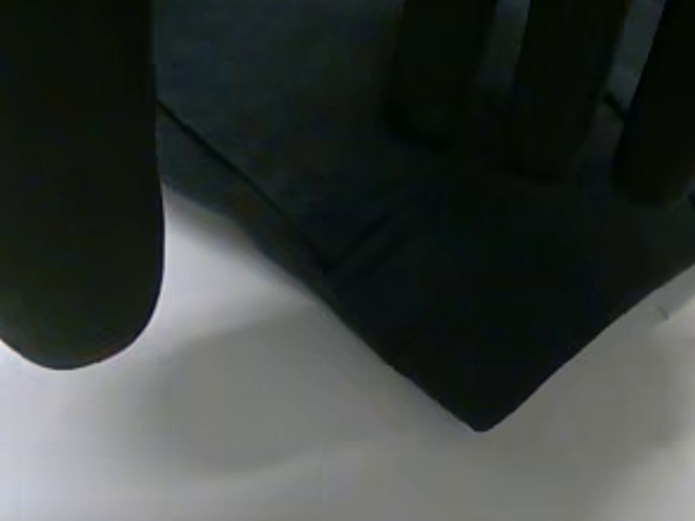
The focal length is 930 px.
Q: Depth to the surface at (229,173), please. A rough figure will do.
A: 165 millimetres.
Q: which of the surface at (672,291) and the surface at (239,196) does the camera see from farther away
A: The surface at (672,291).
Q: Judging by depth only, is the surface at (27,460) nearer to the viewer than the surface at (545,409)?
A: Yes.
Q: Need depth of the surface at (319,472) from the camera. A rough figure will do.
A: 142 millimetres.
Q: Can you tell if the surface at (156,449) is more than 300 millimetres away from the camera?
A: No.
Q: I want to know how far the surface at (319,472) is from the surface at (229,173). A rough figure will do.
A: 55 millimetres.
